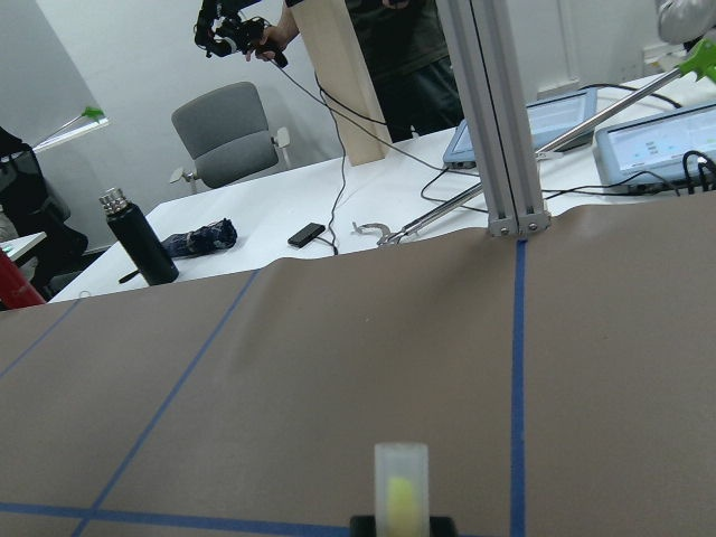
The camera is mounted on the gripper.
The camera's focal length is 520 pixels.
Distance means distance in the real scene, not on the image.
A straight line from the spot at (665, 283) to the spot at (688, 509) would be 22.4 centimetres long.
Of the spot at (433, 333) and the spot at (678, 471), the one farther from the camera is the spot at (433, 333).
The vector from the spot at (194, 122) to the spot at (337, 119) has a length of 155.9 centimetres.
